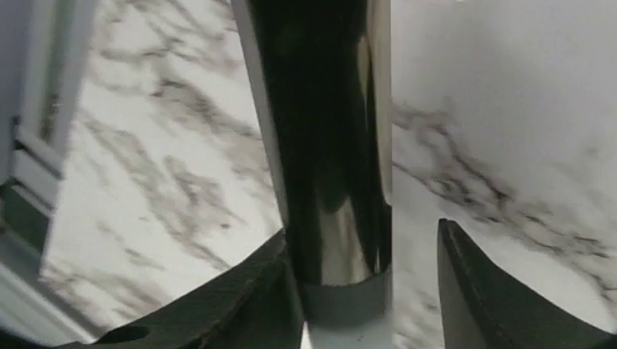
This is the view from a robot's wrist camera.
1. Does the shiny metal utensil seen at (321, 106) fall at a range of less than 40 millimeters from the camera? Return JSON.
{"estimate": false}
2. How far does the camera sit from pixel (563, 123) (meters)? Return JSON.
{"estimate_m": 0.122}
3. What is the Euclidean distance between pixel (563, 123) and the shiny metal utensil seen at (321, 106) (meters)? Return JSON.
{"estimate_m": 0.067}
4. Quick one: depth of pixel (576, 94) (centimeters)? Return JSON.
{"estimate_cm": 11.7}
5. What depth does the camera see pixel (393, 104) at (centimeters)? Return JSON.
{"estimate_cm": 14.5}
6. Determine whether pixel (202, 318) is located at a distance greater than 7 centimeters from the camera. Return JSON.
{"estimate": true}
